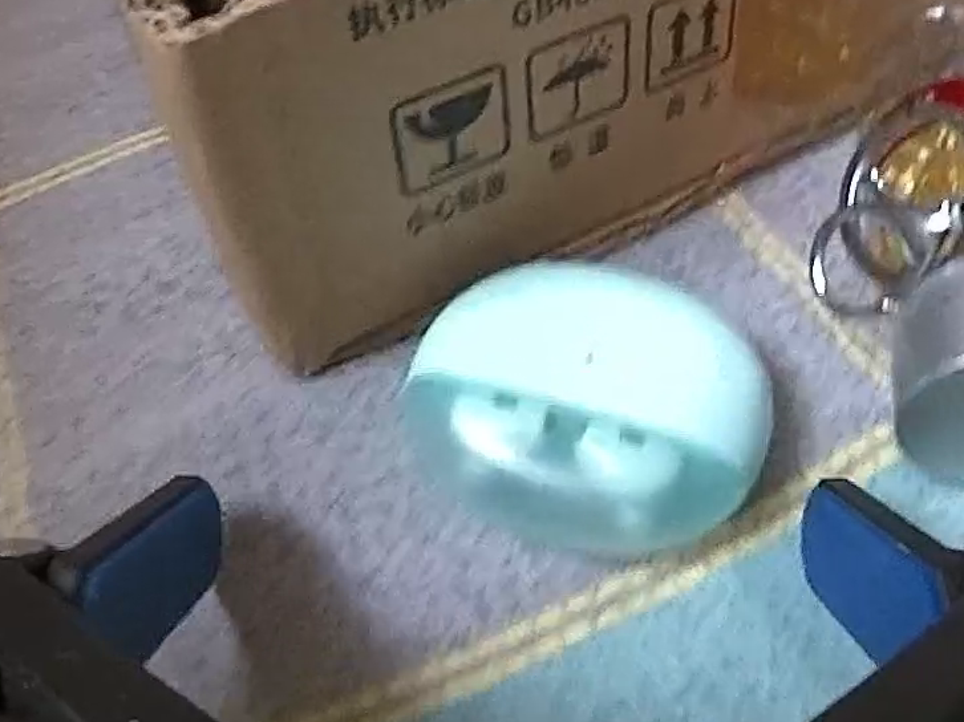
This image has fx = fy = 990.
**What depth does the camera see the mint case at pixel x=595, y=414 at?
a) 7.6 cm
b) 28.9 cm
c) 14.9 cm**
c) 14.9 cm

**Edge to edge, how wide is the mint case at pixel x=595, y=414?
a) 2.7 cm
b) 5.9 cm**
b) 5.9 cm

